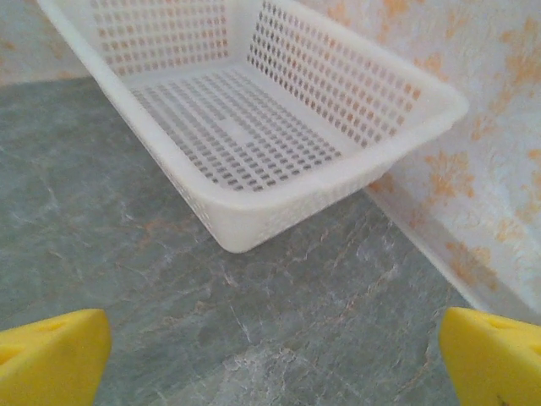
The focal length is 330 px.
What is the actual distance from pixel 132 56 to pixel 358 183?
306mm

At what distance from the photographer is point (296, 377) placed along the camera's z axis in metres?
0.208

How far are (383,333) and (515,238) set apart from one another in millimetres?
155

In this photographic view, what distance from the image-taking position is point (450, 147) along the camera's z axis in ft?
1.034

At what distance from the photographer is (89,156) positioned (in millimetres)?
315

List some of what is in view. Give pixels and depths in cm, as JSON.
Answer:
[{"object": "patterned wall", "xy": [473, 169], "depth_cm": 30.1}]

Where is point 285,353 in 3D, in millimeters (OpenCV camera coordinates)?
(7, 101, 217)

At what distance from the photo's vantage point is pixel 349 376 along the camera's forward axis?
213mm

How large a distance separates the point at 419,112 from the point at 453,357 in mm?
259

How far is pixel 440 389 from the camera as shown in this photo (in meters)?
0.216

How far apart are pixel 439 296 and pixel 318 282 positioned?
0.101m

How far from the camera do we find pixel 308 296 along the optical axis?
248 mm

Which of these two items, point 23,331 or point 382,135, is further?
point 382,135

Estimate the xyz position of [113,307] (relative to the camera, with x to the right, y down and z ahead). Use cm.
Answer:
(-10.8, 7.2, 22.1)

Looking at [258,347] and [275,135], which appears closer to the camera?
[258,347]

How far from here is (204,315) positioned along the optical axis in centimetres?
22.7

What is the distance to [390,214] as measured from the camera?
0.322m

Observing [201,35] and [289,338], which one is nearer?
[289,338]
